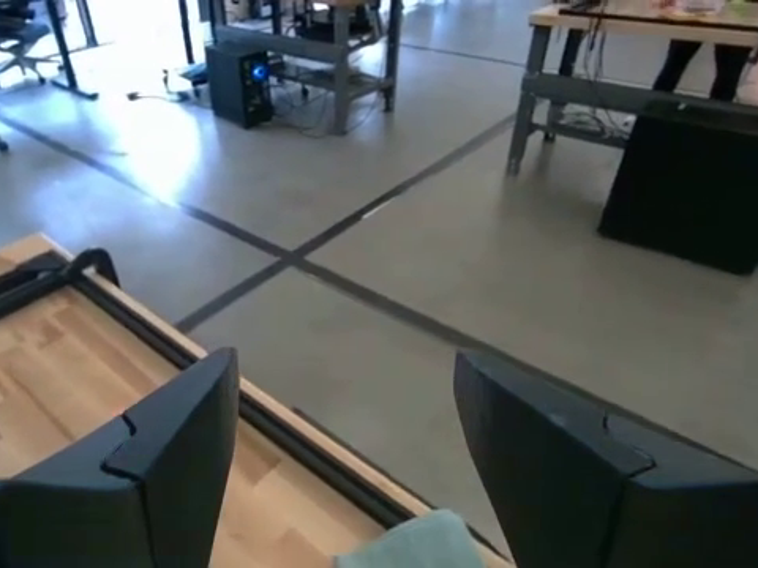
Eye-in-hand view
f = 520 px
How far are you from the teal cloth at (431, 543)? Measure from the fingertips. (in centimetres)
38.5 cm.
